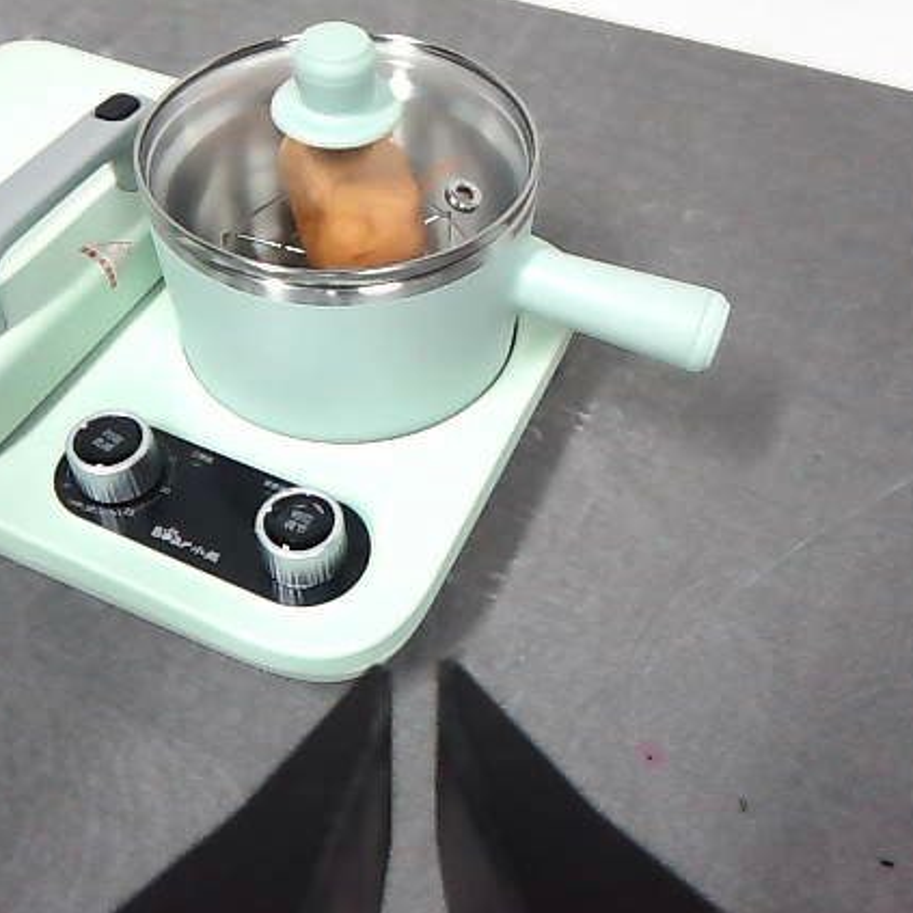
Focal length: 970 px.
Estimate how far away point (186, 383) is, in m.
0.424
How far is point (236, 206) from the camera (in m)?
0.416
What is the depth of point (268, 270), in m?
0.336
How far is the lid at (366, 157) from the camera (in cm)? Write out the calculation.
Real size ≈ 15.1 cm
Opposite edges: (157, 223), (526, 108)
Size in the image = √((526 - 157)² + (223 - 108)²) = 387 px
Depth = focal length × real size / size in the image = 970 × 15.1 / 387 = 37.8 cm
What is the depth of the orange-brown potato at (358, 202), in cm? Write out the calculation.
Real size ≈ 5.0 cm
Opposite edges: (292, 202), (419, 202)
Size in the image = 419 - 292 = 127 px
Depth = focal length × real size / size in the image = 970 × 5.0 / 127 = 38.2 cm
